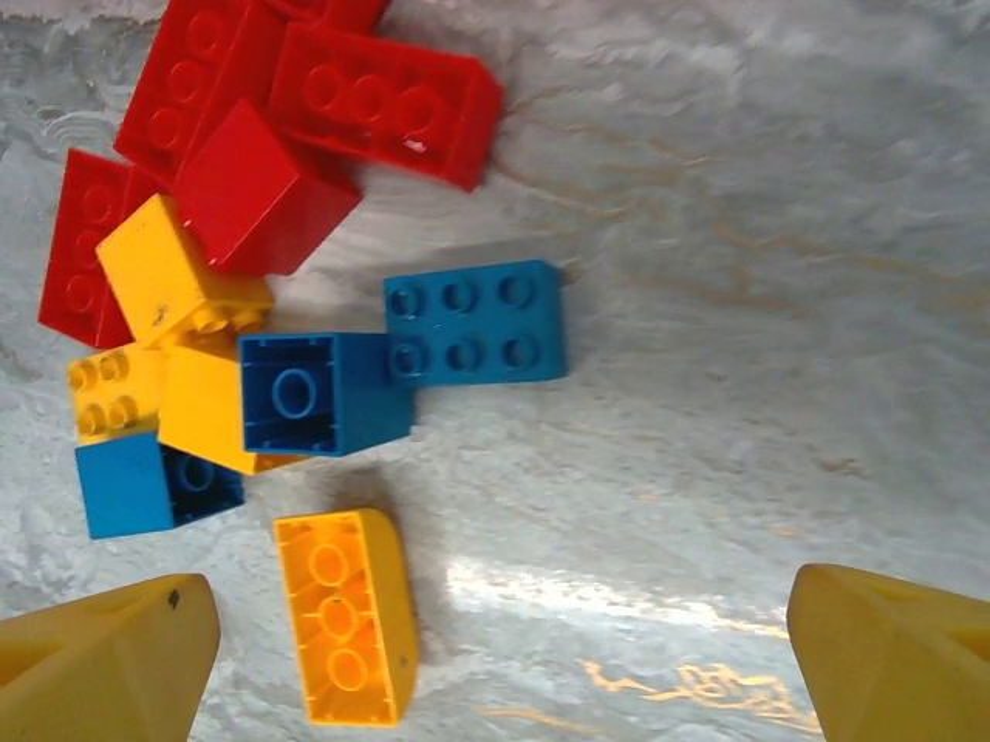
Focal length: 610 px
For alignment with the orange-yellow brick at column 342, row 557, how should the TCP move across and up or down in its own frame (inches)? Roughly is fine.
Move 2 inches left and 2 inches down.

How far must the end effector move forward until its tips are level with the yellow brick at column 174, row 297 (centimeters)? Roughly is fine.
I'd say 11 centimeters.

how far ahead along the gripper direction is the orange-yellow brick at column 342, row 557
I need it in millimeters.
69 millimeters or so.

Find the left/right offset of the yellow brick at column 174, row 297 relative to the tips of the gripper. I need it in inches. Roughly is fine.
4 inches left, roughly.

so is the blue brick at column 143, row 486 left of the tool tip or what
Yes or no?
yes

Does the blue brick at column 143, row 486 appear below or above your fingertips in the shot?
The blue brick at column 143, row 486 appears above the fingertips in the shot.

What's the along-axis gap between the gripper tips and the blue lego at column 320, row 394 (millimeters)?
Roughly 69 millimeters.

